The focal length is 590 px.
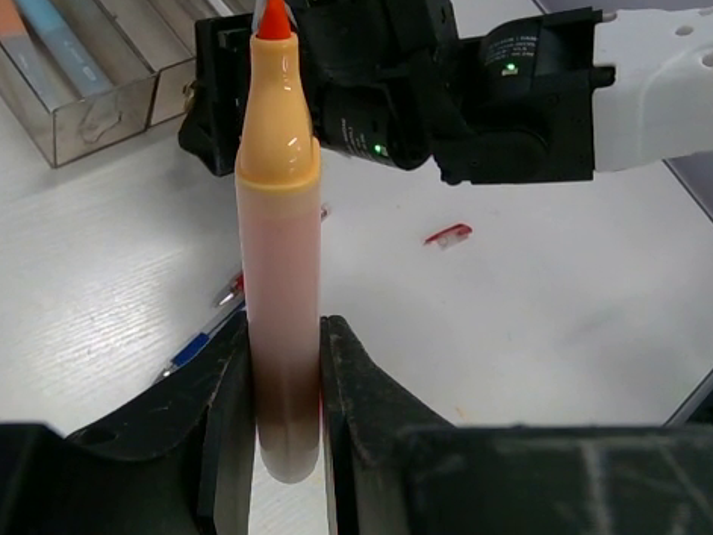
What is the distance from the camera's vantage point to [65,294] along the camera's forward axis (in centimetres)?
36.7

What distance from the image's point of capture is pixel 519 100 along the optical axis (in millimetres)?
276

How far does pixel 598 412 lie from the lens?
51.4 cm

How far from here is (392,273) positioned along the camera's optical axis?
48.6 centimetres

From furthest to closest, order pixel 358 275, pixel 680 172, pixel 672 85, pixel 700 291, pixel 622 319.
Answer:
1. pixel 680 172
2. pixel 700 291
3. pixel 622 319
4. pixel 358 275
5. pixel 672 85

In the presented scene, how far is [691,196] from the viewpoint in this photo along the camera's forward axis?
72.8 cm

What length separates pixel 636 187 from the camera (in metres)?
0.680

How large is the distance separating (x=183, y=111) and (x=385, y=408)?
42.2cm

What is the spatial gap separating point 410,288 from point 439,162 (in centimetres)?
19.2

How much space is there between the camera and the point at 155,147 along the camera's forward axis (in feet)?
1.446

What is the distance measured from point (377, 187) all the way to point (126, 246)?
22.1 cm

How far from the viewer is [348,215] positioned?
1.612ft

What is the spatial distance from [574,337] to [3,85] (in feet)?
1.637

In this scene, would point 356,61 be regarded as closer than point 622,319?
Yes

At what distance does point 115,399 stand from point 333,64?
236 millimetres

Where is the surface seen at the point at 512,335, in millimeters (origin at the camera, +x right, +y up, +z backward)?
(131, -57, -511)

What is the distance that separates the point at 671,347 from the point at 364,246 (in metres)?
0.327

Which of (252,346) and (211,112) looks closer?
(252,346)

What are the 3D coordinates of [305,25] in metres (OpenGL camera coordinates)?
(-0.024, 0.112, -0.271)

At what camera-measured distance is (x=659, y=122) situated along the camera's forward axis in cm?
27.2

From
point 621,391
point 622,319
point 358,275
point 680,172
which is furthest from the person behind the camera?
point 680,172

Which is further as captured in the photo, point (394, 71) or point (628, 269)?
point (628, 269)

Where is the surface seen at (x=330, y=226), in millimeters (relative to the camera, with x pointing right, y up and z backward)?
(-21, 33, -479)
